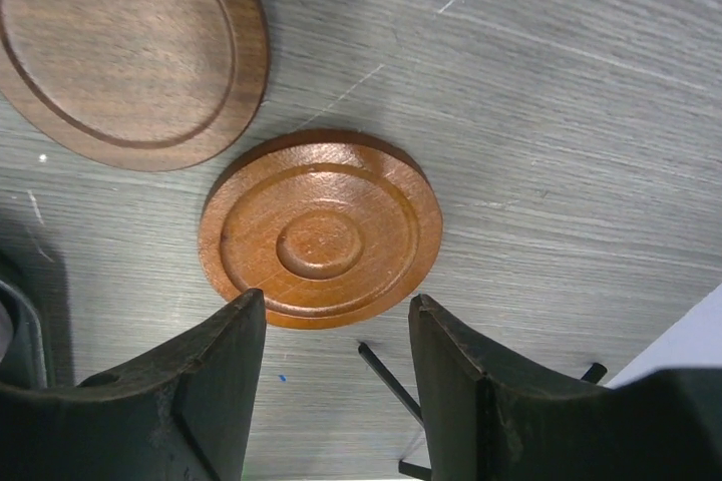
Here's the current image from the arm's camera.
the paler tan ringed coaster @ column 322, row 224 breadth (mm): 107
